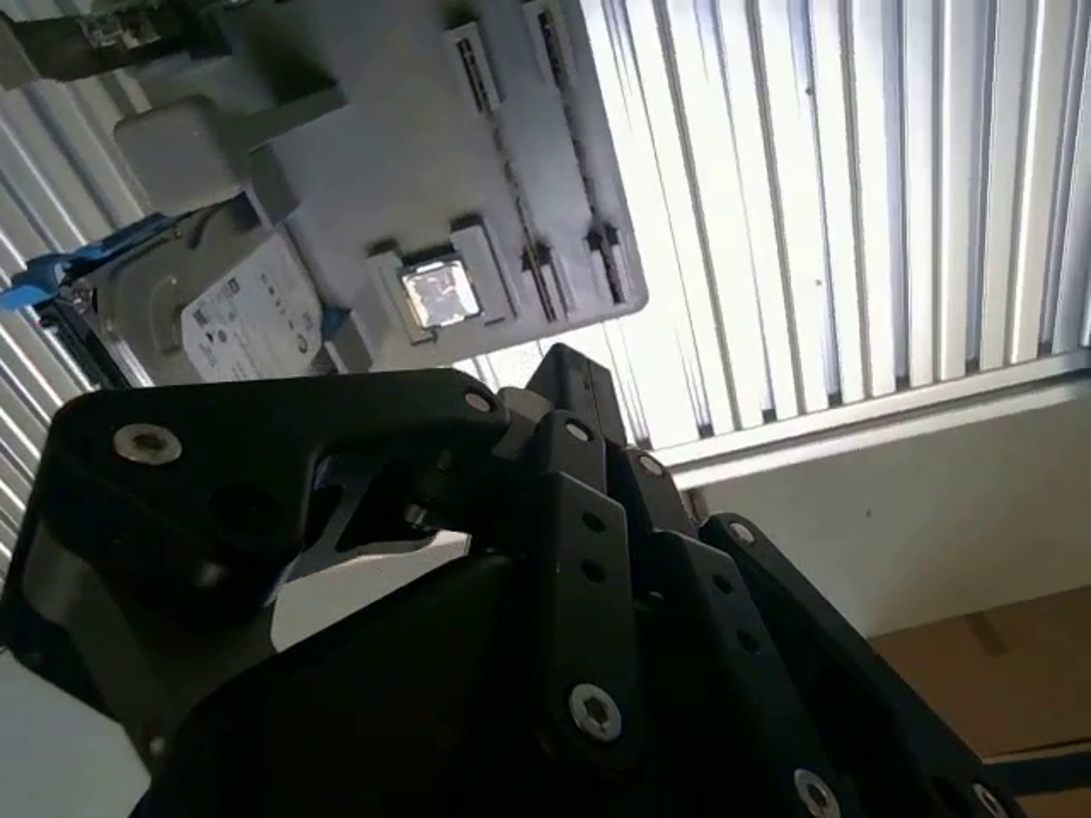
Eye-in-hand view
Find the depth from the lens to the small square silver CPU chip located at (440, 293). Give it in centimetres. It's 35.1 centimetres away.
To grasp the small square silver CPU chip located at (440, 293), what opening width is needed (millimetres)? My estimate is 34 millimetres.
